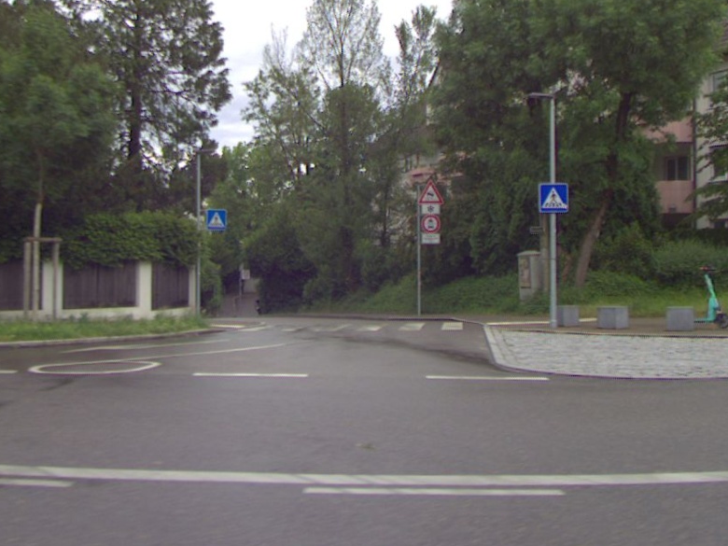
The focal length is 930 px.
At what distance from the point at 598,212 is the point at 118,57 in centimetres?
1457

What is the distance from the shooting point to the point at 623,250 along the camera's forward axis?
2922 centimetres

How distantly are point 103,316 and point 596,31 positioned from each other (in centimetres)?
1476

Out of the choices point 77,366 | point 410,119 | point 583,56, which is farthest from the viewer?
point 410,119

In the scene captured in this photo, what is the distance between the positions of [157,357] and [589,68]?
52.8 ft

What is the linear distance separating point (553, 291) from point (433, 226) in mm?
4640

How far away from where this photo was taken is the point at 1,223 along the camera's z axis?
2139 cm

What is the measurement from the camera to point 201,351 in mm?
15088

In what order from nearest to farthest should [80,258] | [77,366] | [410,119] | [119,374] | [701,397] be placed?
1. [701,397]
2. [119,374]
3. [77,366]
4. [80,258]
5. [410,119]

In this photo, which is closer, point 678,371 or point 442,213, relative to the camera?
point 678,371

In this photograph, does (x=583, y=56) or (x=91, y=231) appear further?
(x=583, y=56)

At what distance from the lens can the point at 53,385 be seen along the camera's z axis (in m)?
10.3

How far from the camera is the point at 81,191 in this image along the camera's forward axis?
26.9 meters

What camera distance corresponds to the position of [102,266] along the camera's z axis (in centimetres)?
2366

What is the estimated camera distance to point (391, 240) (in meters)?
44.5

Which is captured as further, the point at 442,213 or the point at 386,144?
the point at 386,144

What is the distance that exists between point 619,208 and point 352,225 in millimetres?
15225

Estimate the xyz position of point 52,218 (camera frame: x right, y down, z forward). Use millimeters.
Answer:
(-7809, -1299, 22372)

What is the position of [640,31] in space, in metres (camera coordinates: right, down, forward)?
(7.11, -6.10, 25.20)

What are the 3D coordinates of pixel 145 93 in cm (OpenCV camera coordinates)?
(-649, -511, 2667)

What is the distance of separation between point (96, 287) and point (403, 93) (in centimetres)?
2669

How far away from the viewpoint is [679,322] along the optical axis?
63.7ft

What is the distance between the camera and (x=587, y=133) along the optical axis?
89.4ft
